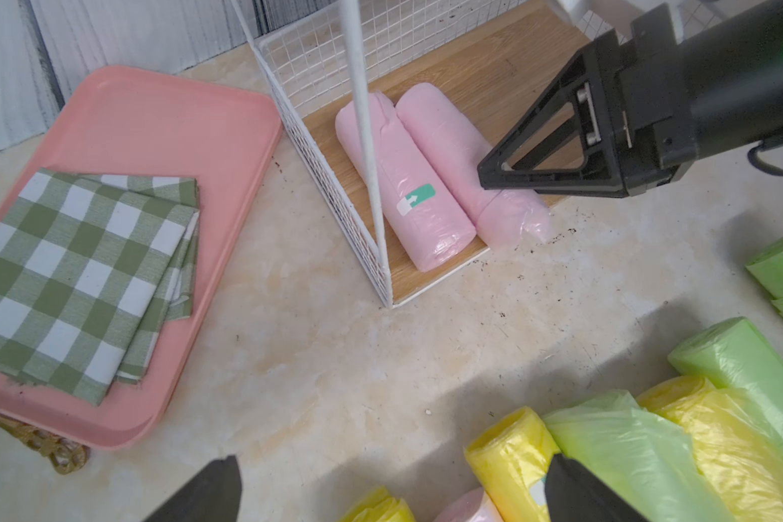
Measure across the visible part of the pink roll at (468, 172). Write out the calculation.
True span ≈ 13.7 cm
Edge pixels: (401, 97), (524, 234)
Span in the image = √((524 − 401)² + (234 − 97)²) = 184 px
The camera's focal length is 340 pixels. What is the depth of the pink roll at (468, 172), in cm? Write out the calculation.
Distance = focal length × true span ÷ span in the image = 340 × 13.7 ÷ 184 = 25.3 cm
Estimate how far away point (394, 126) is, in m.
0.253
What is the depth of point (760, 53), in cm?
13.7
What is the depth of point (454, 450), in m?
0.235
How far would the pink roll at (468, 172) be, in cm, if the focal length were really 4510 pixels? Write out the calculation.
Distance = focal length × true span ÷ span in the image = 4510 × 13.7 ÷ 184 = 335.8 cm
